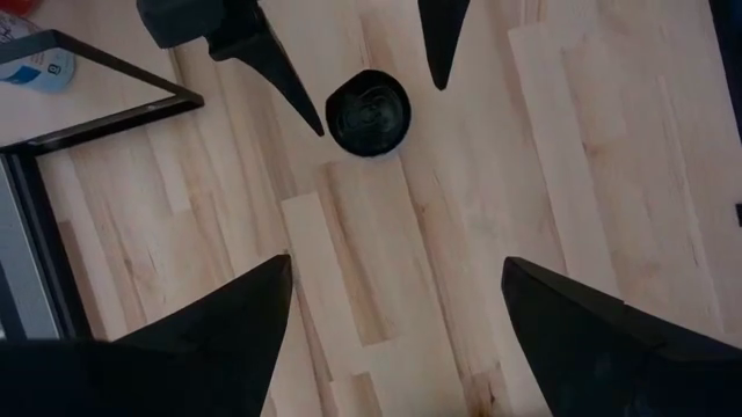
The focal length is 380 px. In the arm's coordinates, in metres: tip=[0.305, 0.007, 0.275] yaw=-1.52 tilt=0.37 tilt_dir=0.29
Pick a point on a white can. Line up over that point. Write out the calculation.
White can: pixel (42, 71)
Where the gripper would land: (410, 232)
Error right in the image ≈ -0.320 m
Error up in the image ≈ 0.147 m
Image right, in the arm's axes = (cos(yaw), sin(yaw)) = (cos(-1.52), sin(-1.52)) = (0.051, -0.999)
Image up, in the arm's axes = (-sin(yaw), cos(yaw)) = (0.999, 0.051)
Move = error right × image right + error up × image up = -0.320 × (0.051, -0.999) + 0.147 × (0.999, 0.051) = (0.131, 0.327) m
Target = tip + move = (0.305, 0.007) + (0.131, 0.327) = (0.436, 0.334) m
Distance to move = √(0.131² + 0.327²) = 0.352 m
Already lined up (within 0.02 m)? 0.352 ≥ 0.02, so no
